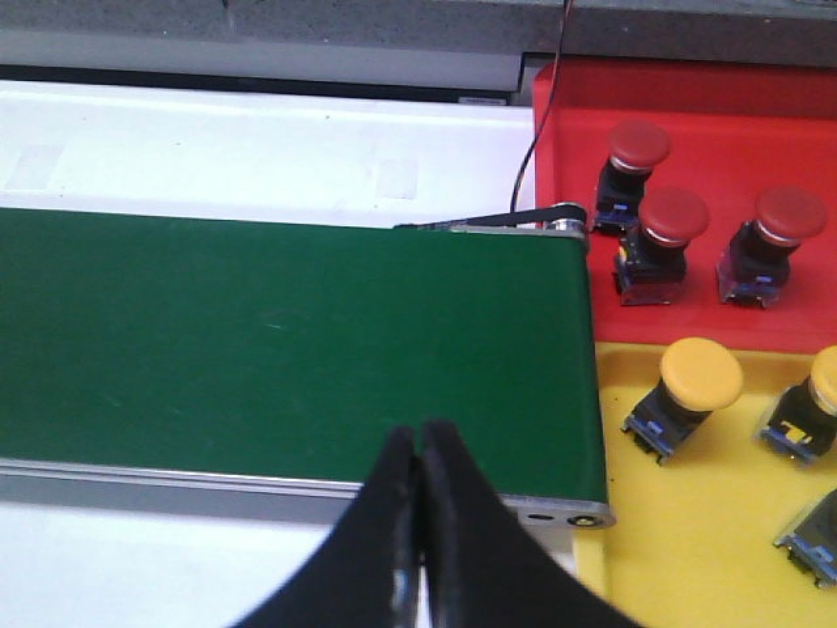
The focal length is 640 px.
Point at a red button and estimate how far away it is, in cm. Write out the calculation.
Position in the image: (641, 144)
Opposite edges: (610, 144), (668, 144)
Span in the image = 668 − 610 = 58 px
Real span ≈ 3.5 cm
Depth = focal length × real span / span in the image = 640 × 3.5 / 58 = 38.6 cm
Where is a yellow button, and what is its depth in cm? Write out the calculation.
Position in the image: (701, 373)
Opposite edges: (662, 374), (742, 374)
Span in the image = 742 − 662 = 80 px
Real span ≈ 3.7 cm
Depth = focal length × real span / span in the image = 640 × 3.7 / 80 = 29.6 cm
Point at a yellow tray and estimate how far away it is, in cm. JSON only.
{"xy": [689, 559], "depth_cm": 33.3}
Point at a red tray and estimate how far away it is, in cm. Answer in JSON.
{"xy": [751, 130], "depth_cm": 50.6}
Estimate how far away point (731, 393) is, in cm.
30.2
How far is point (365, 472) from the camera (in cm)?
29.3
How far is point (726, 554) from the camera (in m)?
0.333
